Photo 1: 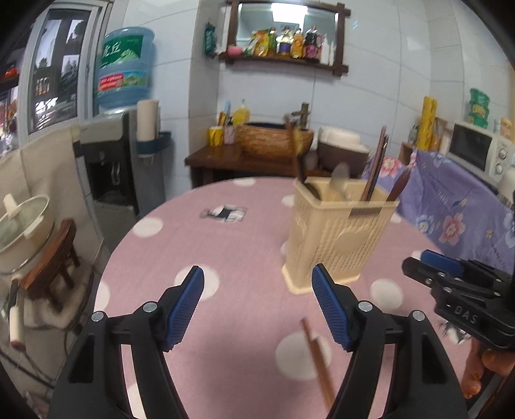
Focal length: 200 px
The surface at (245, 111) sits 104.9 cm from the camera.
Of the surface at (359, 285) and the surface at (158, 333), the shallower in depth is the surface at (158, 333).
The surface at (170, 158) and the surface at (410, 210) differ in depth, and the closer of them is the surface at (410, 210).
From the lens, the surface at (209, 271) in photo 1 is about 30.2 cm away.
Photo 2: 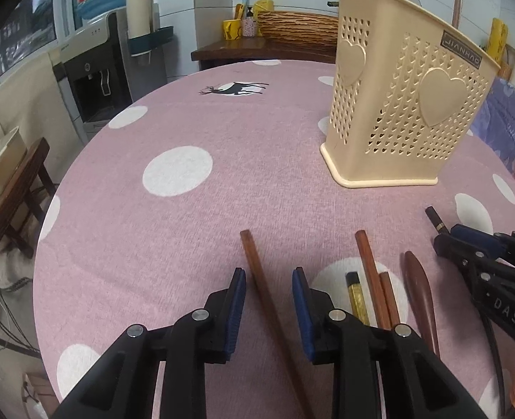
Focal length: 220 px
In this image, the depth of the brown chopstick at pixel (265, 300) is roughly 11.9 cm.
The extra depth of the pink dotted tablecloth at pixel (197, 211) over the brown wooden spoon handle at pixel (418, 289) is 5.6 cm.
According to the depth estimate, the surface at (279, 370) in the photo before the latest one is 17.5 cm from the camera.
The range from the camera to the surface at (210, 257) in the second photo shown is 13.7 cm.
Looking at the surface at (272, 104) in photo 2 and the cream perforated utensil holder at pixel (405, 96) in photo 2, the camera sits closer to the cream perforated utensil holder at pixel (405, 96) in photo 2.
